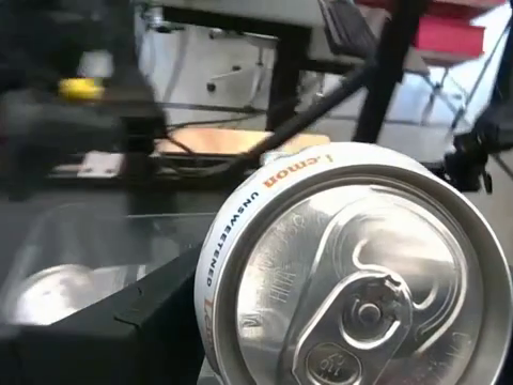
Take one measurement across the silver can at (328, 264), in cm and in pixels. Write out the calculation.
True size ≈ 6.1 cm
Edge pixels: (199, 264), (506, 264)
Size in pixels = 506 - 199 = 307 px
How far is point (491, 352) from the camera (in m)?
0.067
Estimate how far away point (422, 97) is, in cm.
299.1
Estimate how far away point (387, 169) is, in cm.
6.5
